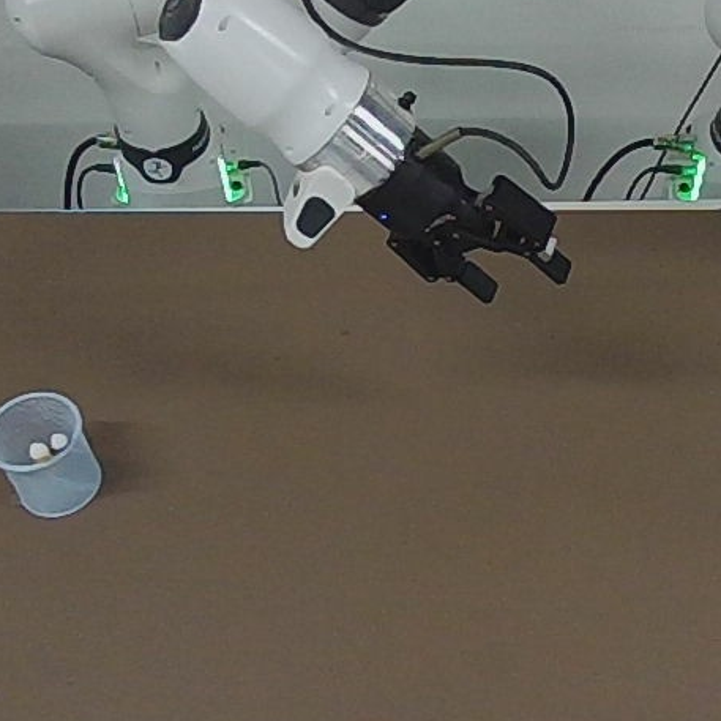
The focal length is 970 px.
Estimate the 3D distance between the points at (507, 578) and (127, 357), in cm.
50.4
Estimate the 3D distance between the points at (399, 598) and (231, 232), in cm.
53.6
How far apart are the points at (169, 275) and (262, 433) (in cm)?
26.6
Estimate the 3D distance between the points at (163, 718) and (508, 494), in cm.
39.1
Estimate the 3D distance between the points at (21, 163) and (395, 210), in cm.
152.0
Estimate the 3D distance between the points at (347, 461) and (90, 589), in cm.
27.9
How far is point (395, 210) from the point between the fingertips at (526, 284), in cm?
14.8
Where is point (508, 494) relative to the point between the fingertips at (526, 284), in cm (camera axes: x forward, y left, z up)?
18.8, 0.7, -19.6
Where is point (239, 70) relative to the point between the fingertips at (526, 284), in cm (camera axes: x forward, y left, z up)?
-18.0, 19.9, 12.1
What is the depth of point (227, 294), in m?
1.159
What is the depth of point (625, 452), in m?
1.041
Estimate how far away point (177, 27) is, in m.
0.630
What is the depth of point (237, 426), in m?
1.047
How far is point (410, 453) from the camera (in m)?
1.030
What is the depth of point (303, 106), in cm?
66.1
